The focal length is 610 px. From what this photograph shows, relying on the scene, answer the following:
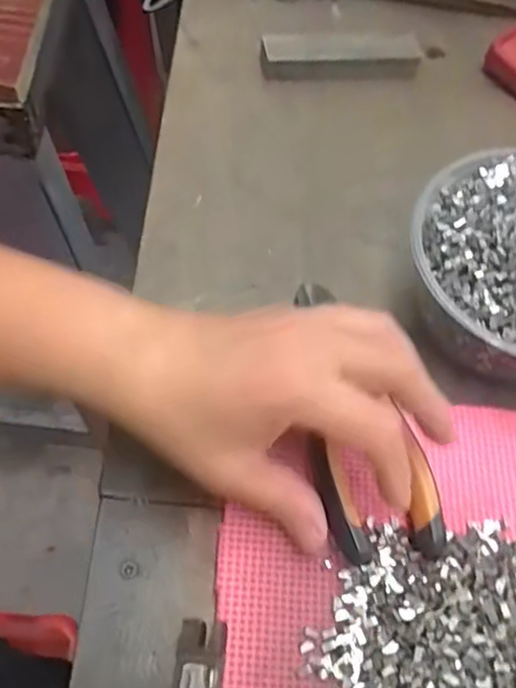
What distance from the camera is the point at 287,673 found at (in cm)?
24.0

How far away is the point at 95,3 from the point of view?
802 millimetres

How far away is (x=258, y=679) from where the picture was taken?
0.783 ft

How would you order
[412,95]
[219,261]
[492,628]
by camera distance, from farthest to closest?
1. [412,95]
2. [219,261]
3. [492,628]

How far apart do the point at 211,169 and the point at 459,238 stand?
0.165 metres

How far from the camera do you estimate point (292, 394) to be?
225mm

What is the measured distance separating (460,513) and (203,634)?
134mm

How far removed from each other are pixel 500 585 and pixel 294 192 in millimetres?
263

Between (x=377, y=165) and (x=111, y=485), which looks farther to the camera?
(x=377, y=165)

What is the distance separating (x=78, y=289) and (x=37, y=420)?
0.666m

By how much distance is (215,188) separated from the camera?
398 millimetres

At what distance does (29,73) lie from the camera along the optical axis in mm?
506

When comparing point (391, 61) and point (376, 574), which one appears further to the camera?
point (391, 61)

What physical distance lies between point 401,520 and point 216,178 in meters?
0.240

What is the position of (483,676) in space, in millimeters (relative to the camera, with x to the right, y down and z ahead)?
(92, 136, 237)

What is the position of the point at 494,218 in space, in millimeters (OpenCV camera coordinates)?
(114, -58, 321)

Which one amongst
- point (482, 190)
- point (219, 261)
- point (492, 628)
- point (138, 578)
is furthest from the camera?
point (219, 261)

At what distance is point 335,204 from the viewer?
409mm

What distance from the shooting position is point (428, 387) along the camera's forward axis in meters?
0.253

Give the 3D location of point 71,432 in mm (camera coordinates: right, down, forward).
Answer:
(-272, 131, 865)

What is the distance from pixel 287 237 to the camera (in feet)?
1.264

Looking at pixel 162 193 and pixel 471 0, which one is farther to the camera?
pixel 471 0

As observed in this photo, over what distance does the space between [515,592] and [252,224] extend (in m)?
0.249
